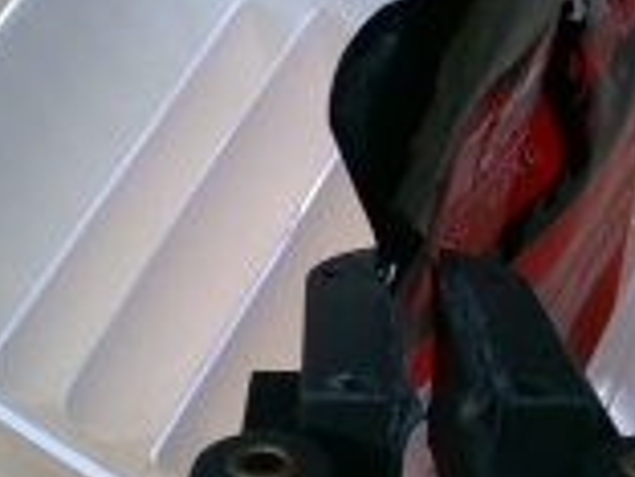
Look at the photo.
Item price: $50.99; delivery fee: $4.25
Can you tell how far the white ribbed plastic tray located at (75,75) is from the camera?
0.247 meters.
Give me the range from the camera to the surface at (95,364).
0.209 meters.
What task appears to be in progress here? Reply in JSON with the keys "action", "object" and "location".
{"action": "grasping or placing", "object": "shiny red and black packet", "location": "over or beside a white divided tray"}
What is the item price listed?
$50.99
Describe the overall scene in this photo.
A dark two-fingered gripper reaches in from the bottom of the view, next to a shiny red and black item that looks like plastic packaging. Behind it is a white tray with long, narrow divided sections.
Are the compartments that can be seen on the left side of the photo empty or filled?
The visible compartments on the left look empty.
